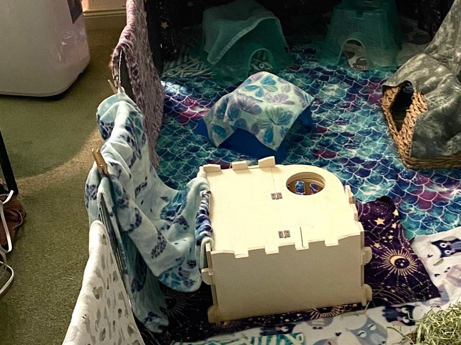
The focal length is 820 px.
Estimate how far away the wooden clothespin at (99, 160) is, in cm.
185.9
